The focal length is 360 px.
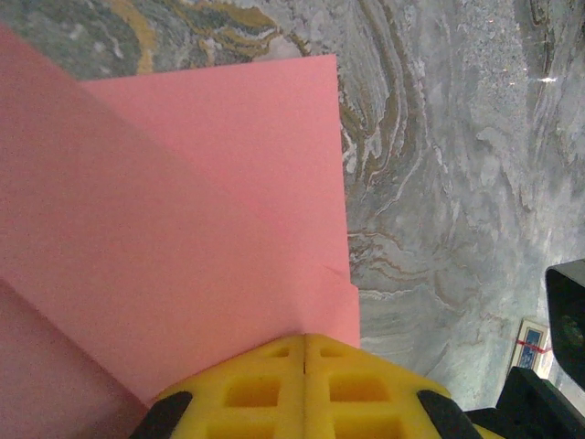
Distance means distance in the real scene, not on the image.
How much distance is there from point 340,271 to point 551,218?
0.271 metres

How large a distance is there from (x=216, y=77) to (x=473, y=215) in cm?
14.1

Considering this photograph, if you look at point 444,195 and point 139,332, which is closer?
point 139,332

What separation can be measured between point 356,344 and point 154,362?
0.068m

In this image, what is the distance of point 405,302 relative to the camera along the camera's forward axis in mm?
133

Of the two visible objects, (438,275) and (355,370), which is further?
(438,275)

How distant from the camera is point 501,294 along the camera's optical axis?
0.225 metres

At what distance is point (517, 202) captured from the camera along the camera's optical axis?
0.691 feet

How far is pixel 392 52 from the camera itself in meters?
0.099

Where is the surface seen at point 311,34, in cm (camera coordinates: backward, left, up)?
(-7.8, -0.3, 4.0)

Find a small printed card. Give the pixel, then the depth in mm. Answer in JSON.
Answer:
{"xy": [533, 346], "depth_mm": 273}

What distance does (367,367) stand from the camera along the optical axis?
0.234 ft

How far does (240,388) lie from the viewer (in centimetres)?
7.0

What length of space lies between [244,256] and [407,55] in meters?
0.077

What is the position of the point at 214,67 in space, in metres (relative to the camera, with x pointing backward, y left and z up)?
(-0.063, 0.015, 0.027)

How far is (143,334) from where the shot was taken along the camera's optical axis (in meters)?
0.061

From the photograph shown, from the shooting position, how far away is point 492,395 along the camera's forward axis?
26.1cm

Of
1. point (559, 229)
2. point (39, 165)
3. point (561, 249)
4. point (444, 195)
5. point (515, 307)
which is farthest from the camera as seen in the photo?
point (561, 249)
